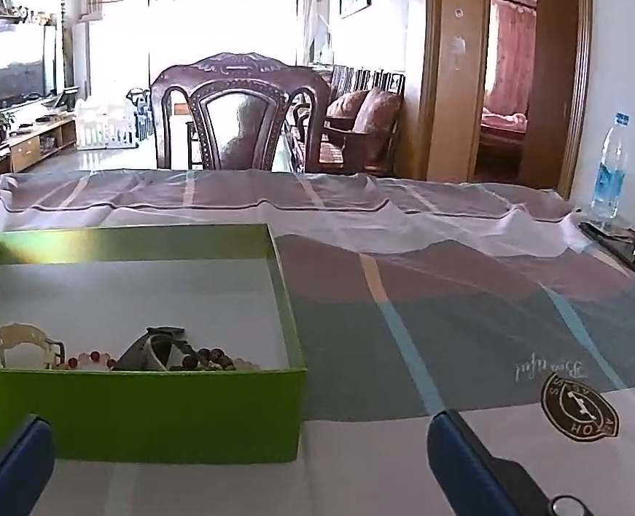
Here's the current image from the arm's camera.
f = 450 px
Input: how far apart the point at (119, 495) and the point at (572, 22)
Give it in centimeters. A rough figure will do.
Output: 351 cm
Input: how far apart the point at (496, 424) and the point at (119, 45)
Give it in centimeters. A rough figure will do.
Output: 610 cm
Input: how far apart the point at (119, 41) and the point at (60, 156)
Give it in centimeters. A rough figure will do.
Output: 194 cm
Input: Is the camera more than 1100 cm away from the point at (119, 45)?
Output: No
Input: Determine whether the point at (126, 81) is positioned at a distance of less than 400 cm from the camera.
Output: No
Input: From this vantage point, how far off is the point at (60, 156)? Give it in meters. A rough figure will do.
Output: That's 4.13 m.
